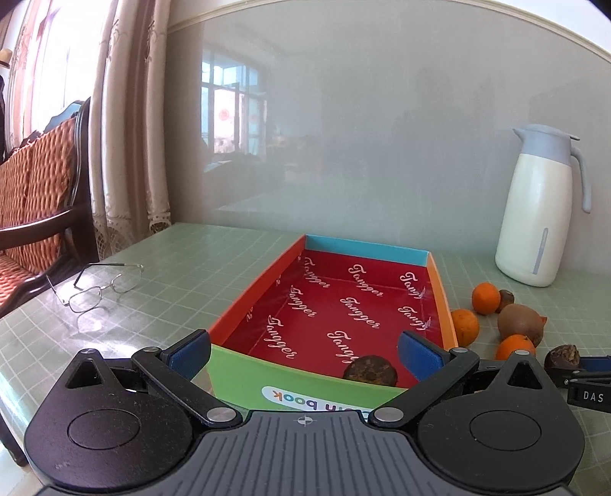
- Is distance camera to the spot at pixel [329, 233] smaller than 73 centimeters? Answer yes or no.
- Yes.
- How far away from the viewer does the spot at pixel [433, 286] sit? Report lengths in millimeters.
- 278 millimeters.
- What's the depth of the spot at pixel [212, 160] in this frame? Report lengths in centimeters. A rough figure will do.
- 60 centimeters.
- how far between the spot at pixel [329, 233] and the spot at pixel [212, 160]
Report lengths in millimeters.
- 314 millimeters.
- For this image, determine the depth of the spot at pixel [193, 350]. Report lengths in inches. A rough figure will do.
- 4 inches.
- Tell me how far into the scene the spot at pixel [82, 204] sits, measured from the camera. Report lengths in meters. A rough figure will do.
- 0.57 meters.
